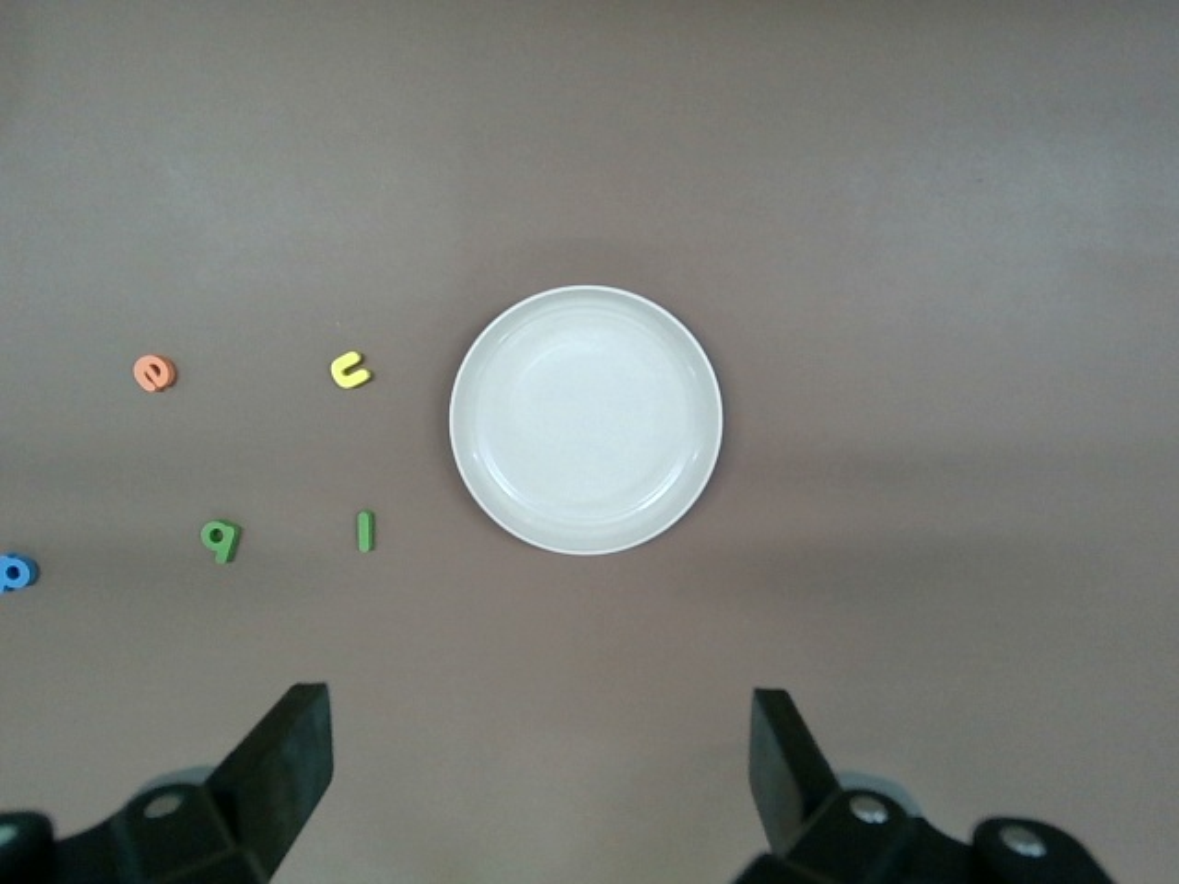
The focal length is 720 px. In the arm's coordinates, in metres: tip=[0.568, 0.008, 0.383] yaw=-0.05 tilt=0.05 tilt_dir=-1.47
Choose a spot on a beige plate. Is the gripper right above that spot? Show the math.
Beige plate: at (588, 422)
Going straight down, the gripper lands at: (571, 441)
Gap right in the image ≈ 0.013 m
Gap up in the image ≈ 0.015 m
Image right, in the arm's axes = (cos(yaw), sin(yaw)) = (cos(-0.05), sin(-0.05)) = (0.999, -0.050)
Image up, in the arm's axes = (-sin(yaw), cos(yaw)) = (0.050, 0.999)
Move = gap right · image right + gap up · image up = 0.013 · (0.999, -0.050) + 0.015 · (0.050, 0.999) = (0.014, 0.014) m
Target = tip + move = (0.568, 0.008) + (0.014, 0.014) = (0.582, 0.022) m
Length of the move = √(0.014² + 0.014²) = 0.01980 m
Lined up (within 0.02 m)? 0.01980 < 0.02, so yes
